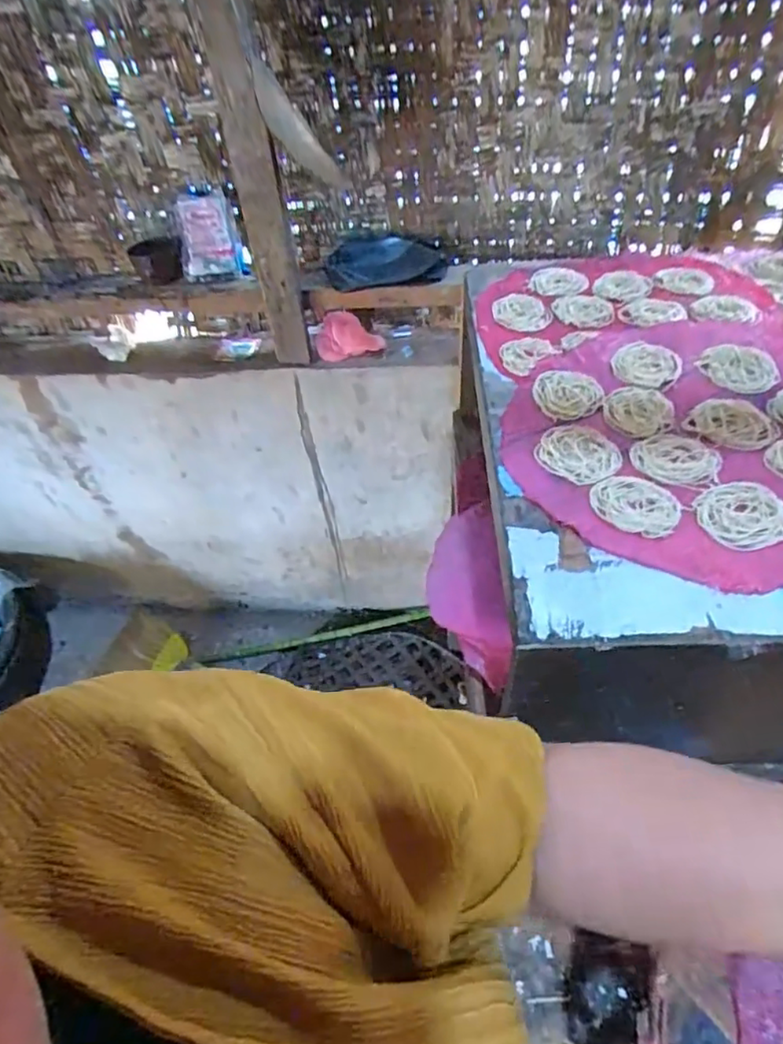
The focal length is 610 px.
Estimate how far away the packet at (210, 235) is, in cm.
104.1
